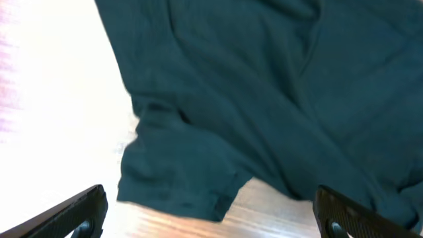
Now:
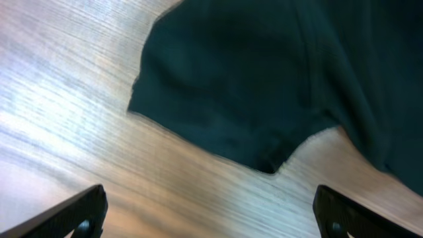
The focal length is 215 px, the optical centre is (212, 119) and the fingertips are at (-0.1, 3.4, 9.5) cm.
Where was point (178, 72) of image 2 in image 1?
[143, 172]
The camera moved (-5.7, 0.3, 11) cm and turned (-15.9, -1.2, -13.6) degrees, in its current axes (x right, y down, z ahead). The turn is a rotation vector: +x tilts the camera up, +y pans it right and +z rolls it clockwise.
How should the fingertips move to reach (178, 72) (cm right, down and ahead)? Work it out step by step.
In image 1: (143, 172)
Lens distortion: small
With the camera's turn undone = (143, 172) rotated by (15.9, 1.2, 13.6) degrees = (146, 95)
Disparity in x = 146 - 178 = -32 px
Pixels from centre = 146 - 212 = -66 px
Depth = (focal length * move right - pixels from centre * move ahead) / disparity = (215 * (-5.7) - (-66) * 11) / (-32) = (-1225.5 - (-726)) / (-32) = -499.5 / (-32) = 15.6 cm
Right of the camera = (x - centre x) * depth / focal length = (178 - 212) * 15.6 / 215 = -2.5 cm
Down from the camera = (y - centre y) * depth / focal length = (72 - 119) * 15.6 / 215 = -3.4 cm
From the fingertips = (right, down, depth) - fingertips = (-2.5, -3.4, 15.6) - (-0.1, 3.4, 9.5) = (-2.4, -6.8, 6.1) cm
Would closing now pinch that exact spot? no
